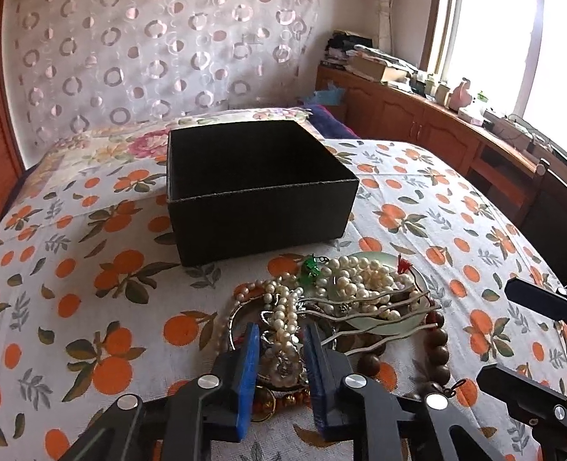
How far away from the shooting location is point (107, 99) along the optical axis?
1462 millimetres

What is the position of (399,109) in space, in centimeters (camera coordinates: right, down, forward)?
(69.4, -75.5, 140.3)

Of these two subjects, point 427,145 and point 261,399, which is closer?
point 261,399

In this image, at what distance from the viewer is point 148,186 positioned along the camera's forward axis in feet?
0.836

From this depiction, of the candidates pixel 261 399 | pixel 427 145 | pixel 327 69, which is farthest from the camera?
pixel 327 69

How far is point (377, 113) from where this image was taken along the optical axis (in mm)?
1574

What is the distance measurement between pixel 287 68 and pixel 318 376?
7.423 feet

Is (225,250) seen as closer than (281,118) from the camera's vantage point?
Yes

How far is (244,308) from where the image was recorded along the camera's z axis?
0.519 ft

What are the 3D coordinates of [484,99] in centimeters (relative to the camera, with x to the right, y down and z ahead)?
(117.3, -82.7, 111.8)

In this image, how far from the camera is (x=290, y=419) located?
0.111 metres

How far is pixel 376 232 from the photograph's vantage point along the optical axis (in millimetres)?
230

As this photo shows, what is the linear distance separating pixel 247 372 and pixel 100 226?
0.684 ft

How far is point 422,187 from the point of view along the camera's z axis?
0.313m

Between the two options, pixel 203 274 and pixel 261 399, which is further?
pixel 203 274

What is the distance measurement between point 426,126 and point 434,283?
4.630 feet

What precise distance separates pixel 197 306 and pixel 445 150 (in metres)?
1.460

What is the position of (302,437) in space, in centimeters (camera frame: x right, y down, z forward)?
(1.0, 10.2, 10.4)

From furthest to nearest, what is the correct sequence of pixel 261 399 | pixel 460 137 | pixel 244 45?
pixel 244 45 → pixel 460 137 → pixel 261 399

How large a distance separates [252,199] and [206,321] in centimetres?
7.8

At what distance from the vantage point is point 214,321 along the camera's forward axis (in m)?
0.151

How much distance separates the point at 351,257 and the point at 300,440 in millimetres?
119

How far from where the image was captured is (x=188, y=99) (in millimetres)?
1778
